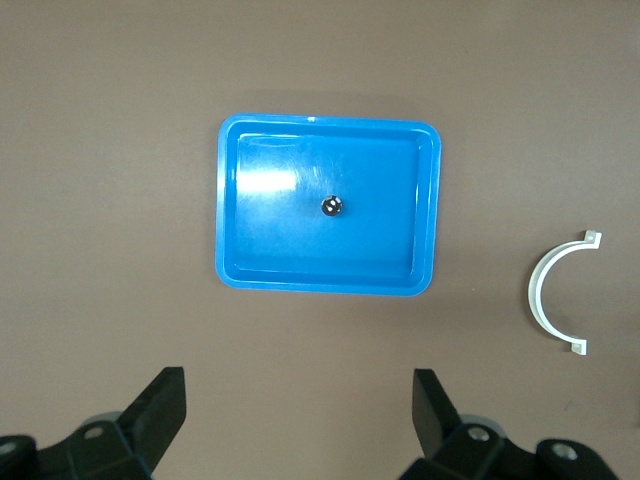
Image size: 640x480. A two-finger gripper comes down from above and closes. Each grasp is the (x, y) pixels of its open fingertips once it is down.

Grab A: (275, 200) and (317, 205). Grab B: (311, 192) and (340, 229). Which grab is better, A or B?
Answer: B

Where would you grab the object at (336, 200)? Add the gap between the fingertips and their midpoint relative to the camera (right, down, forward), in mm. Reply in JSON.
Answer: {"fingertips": [[327, 190], [335, 221]], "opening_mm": 49, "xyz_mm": [13, -58, 591]}

